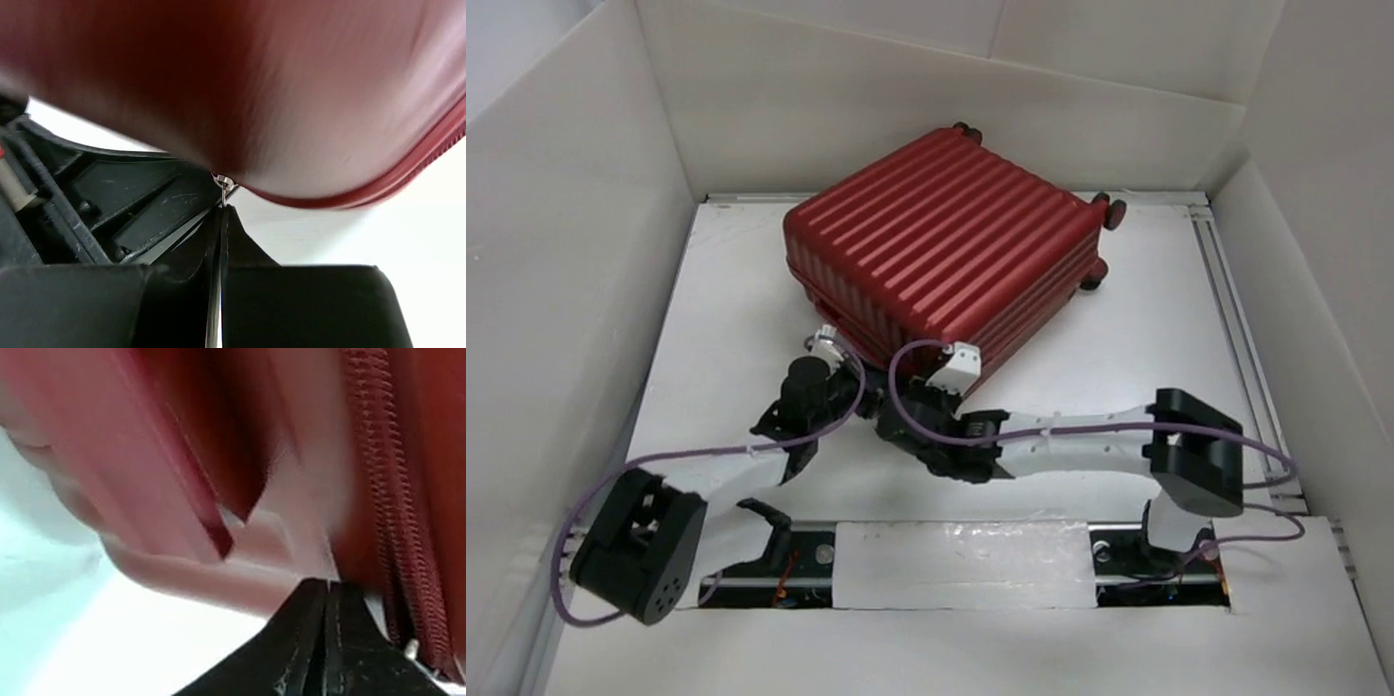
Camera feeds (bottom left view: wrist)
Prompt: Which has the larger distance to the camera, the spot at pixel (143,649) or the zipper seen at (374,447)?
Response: The spot at pixel (143,649), by depth.

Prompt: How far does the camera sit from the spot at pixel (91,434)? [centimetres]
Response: About 11.2 cm from the camera.

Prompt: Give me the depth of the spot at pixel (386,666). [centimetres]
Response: Estimated at 9.1 cm.

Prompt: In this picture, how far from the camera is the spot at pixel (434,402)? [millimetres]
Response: About 88 mm from the camera.

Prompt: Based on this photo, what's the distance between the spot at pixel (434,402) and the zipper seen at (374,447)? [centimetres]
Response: It comes to 1.5 cm.

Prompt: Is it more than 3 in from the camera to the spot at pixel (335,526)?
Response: Yep.

